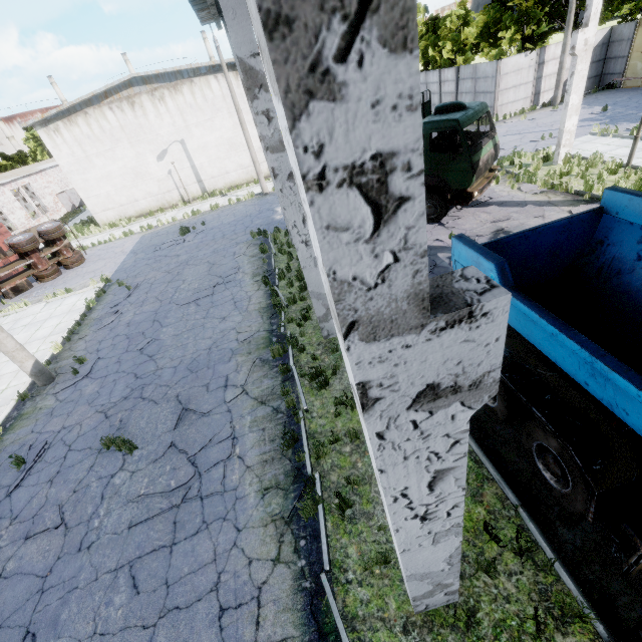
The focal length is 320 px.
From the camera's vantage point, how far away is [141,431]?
7945 mm

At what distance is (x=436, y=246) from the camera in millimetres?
11750

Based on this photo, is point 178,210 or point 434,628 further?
point 178,210

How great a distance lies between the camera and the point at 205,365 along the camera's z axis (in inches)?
373

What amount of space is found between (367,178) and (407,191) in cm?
15

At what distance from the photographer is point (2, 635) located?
205 inches

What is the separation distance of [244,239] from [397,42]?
57.0ft

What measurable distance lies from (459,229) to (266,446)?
1057 centimetres

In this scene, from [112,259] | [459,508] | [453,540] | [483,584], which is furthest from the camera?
[112,259]

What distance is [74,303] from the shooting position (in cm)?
1578

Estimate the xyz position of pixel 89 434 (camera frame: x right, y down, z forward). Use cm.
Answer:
(-601, 296, 834)

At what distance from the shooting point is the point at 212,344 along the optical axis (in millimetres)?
10234

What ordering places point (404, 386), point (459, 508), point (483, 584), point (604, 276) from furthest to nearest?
point (604, 276) > point (483, 584) > point (459, 508) > point (404, 386)

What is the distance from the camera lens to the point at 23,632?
5.16 meters

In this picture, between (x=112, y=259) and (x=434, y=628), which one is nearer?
(x=434, y=628)

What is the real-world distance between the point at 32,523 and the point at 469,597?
27.5ft

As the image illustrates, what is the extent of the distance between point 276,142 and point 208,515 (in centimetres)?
712

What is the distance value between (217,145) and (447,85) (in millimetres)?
21377

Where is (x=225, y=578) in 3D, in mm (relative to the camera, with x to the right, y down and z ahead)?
(-1519, 4080, 5090)

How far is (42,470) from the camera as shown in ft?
25.5

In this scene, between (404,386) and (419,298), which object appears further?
(404,386)

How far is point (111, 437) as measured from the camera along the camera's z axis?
311 inches

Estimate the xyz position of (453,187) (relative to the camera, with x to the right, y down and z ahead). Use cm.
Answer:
(490, -493, 1183)
